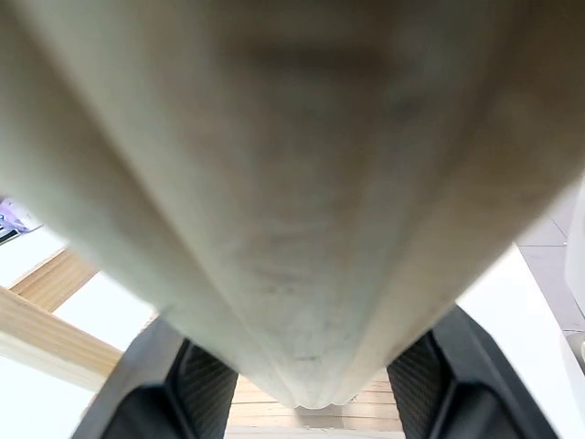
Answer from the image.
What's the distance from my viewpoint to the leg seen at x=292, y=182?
It's about 4.9 centimetres away.
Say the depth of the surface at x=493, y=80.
Estimated at 4.7 centimetres.
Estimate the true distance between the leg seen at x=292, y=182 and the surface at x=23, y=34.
Approximately 5.3 centimetres.
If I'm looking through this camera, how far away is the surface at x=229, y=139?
Depth: 4.8 centimetres.
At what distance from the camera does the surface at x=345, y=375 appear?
Depth: 7.6 centimetres.
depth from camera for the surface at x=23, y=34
The surface at x=23, y=34 sits about 4.6 centimetres away.
